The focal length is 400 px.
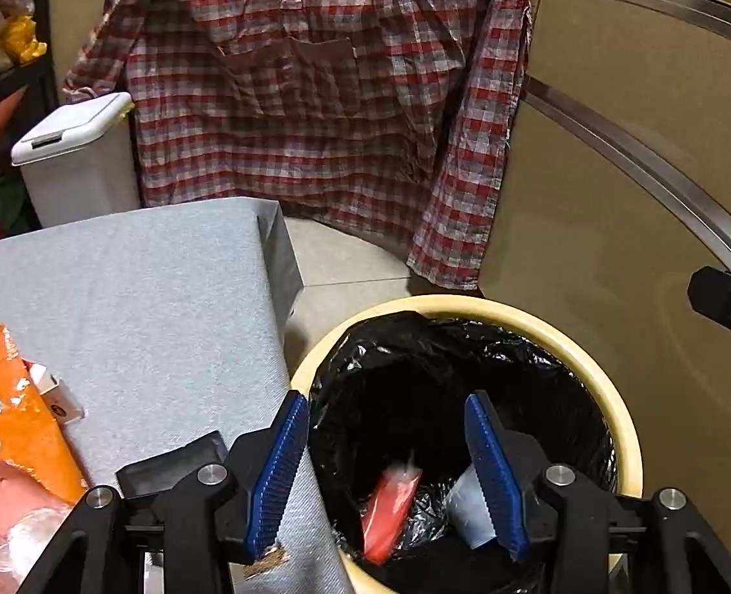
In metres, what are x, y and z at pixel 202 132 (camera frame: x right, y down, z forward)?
(-0.358, -0.356, 0.762)

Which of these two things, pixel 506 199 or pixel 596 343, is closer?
pixel 596 343

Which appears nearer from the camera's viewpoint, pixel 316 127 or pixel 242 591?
pixel 242 591

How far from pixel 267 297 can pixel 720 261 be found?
371 millimetres

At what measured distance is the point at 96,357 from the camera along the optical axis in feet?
0.78

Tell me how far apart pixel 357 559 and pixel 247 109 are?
80.8cm

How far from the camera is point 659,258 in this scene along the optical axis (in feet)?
0.96

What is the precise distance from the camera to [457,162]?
1.863ft

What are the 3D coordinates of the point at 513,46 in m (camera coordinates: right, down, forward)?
(0.193, -0.337, 0.428)

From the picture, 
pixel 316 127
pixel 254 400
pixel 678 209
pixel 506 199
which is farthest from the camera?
pixel 316 127

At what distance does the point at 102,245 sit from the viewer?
1.058 feet

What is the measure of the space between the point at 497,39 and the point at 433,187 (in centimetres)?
28.3

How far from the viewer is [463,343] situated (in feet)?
1.13

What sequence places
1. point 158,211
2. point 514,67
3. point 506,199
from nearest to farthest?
point 158,211, point 514,67, point 506,199

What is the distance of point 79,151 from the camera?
1.592 feet

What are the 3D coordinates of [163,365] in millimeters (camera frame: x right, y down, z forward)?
(-137, 46, 242)

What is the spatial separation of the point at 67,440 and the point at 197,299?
0.15 metres

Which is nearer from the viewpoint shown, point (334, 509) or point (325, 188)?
point (334, 509)

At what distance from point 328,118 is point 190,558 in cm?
78.3

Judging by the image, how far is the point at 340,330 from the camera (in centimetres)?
31.1

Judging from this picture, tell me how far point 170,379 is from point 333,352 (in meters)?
0.11

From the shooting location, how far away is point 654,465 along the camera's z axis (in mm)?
300

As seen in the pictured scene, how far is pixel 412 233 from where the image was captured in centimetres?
77.9
